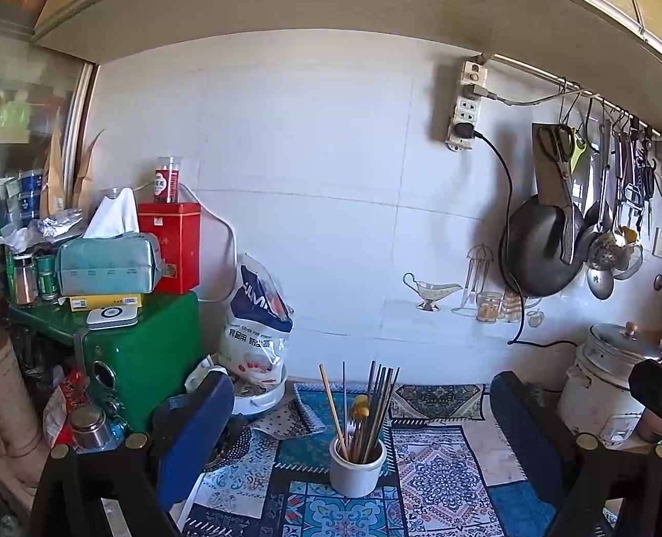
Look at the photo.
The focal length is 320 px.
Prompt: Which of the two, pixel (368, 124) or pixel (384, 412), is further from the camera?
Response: Pixel (368, 124).

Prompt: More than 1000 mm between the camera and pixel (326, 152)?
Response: No.

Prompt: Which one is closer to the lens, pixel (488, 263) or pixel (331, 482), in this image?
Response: Pixel (331, 482).

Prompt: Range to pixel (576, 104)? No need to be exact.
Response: Approximately 514 mm.

